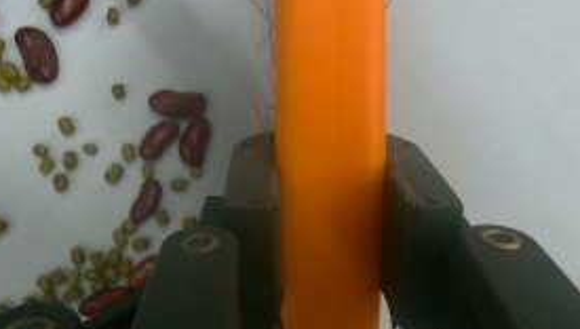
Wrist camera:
**is there a hand brush here**
yes

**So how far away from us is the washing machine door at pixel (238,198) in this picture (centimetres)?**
I can't find the washing machine door in this picture.

**I'd like the distance from the camera to point (294,87). Use centimetres.**
Seen from the camera, point (294,87) lies at a depth of 8.0 centimeters.

